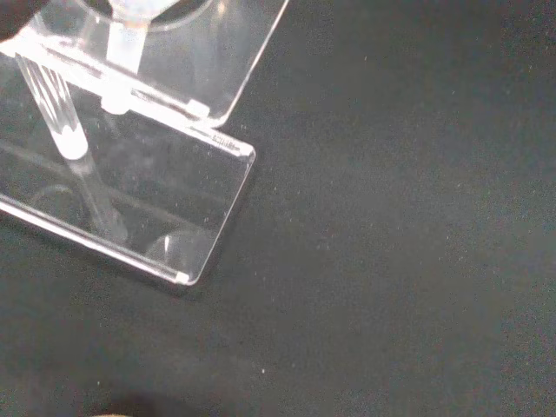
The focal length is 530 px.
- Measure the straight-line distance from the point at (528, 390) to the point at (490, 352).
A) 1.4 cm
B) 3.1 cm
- B)
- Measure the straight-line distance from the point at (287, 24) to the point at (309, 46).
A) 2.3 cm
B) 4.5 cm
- A)
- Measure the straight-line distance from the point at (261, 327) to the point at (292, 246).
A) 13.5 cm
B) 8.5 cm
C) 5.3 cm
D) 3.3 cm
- C)
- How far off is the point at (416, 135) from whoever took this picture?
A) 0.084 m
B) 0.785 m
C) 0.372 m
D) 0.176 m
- C)
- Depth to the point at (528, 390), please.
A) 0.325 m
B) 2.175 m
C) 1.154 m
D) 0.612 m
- A)
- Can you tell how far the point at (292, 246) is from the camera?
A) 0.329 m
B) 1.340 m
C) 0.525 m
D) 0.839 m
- A)
